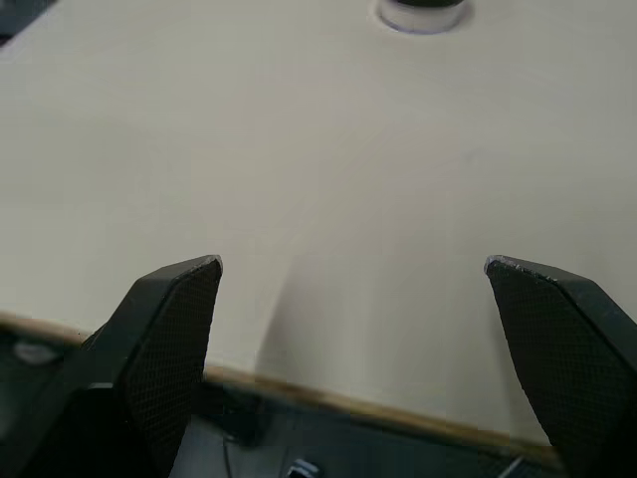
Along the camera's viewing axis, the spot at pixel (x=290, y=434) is 32 inches out.
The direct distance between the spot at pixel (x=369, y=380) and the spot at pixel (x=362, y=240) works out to 2 inches.
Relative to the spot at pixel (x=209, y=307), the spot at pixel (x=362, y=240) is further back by 2 inches.
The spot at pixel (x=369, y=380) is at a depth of 5 inches.
